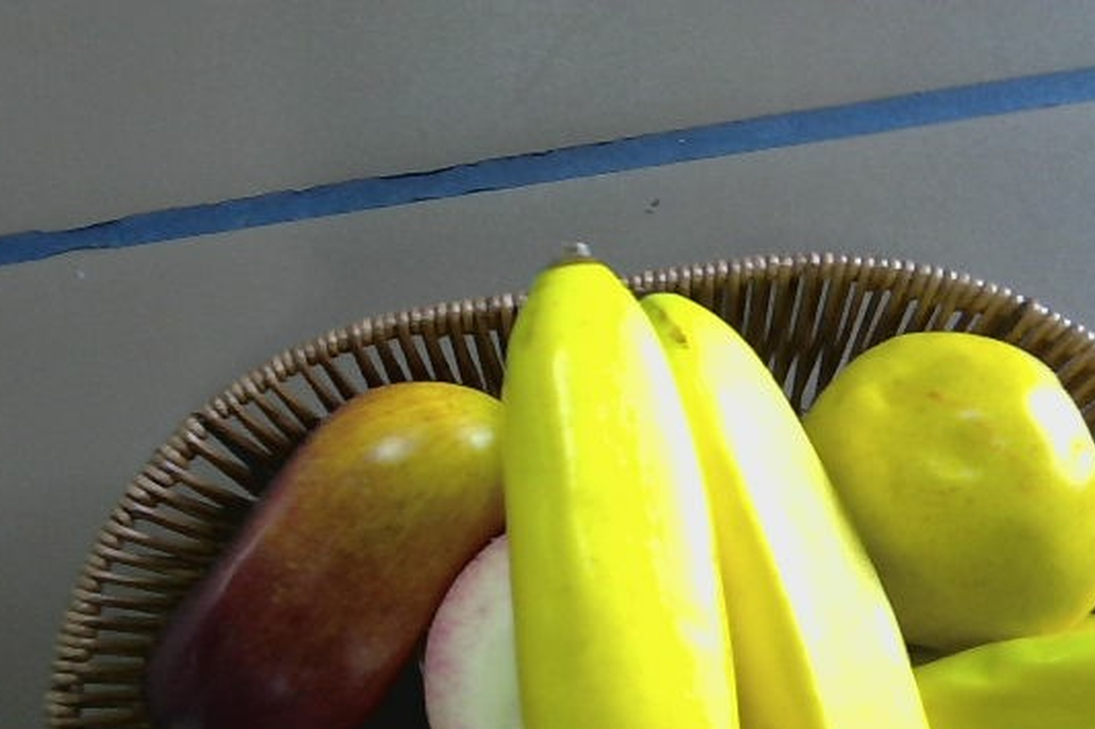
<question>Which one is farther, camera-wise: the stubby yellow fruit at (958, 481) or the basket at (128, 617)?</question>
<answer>basket</answer>
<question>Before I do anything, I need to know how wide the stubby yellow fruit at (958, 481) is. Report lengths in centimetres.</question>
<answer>5.1</answer>
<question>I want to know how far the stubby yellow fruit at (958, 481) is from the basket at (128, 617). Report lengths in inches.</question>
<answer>8.3</answer>
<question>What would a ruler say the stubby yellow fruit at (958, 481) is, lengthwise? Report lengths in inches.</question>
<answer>2.8</answer>
